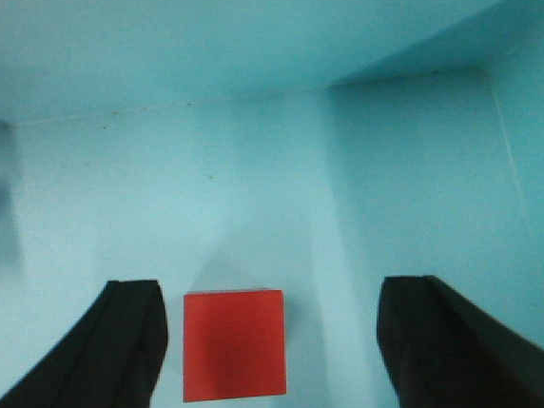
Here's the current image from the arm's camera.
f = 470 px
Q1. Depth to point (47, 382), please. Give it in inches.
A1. 3.1 in

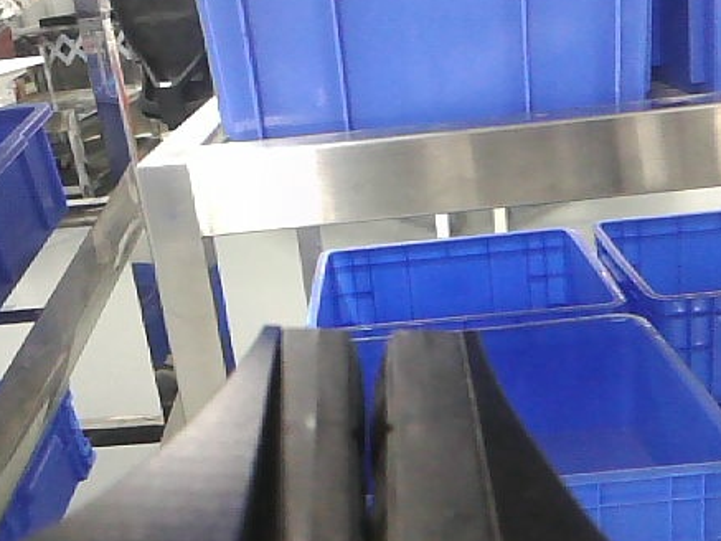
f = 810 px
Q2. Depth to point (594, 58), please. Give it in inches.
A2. 23.0 in

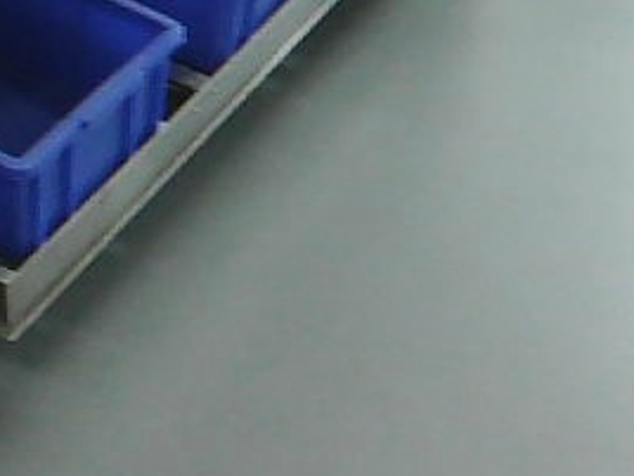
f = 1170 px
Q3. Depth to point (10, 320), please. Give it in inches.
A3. 52.8 in

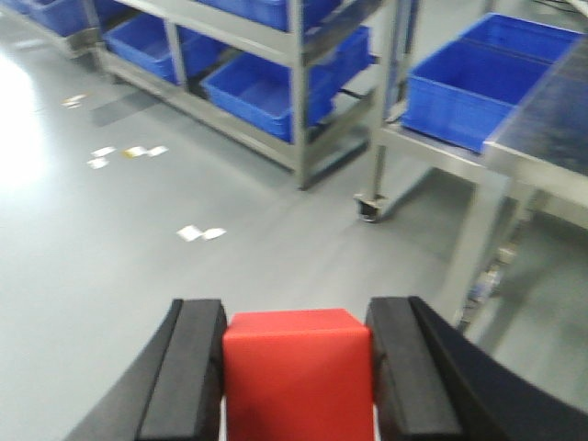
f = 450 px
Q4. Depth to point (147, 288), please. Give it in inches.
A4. 54.0 in

